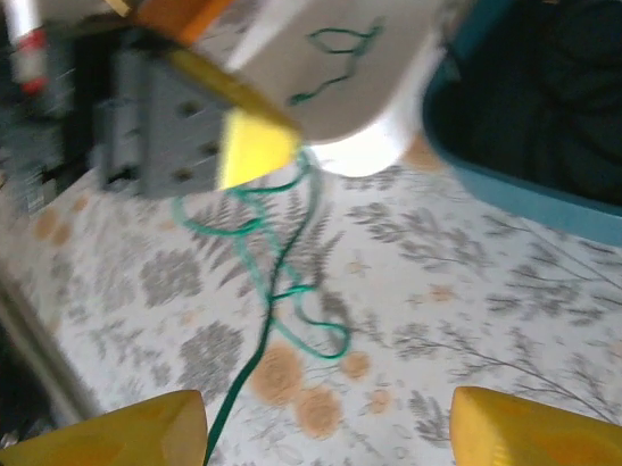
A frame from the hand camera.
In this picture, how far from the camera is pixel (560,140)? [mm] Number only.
273
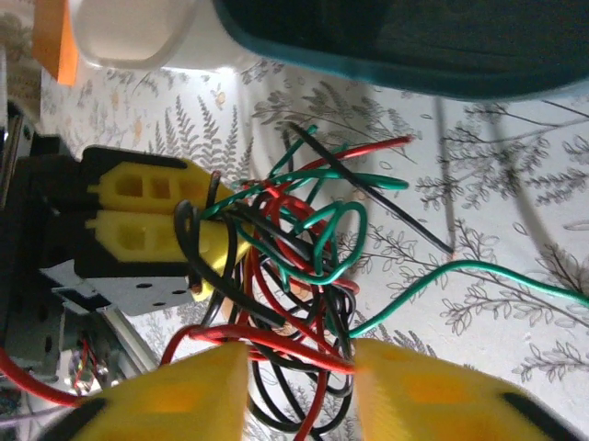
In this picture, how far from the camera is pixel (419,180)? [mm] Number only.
156
